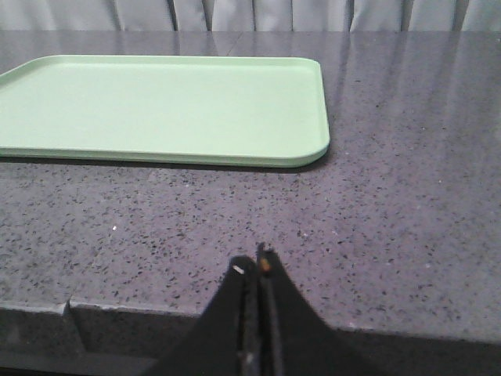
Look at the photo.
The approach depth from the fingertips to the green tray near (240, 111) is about 28.2 cm.
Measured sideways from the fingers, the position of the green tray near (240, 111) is 1.2 cm to the left.
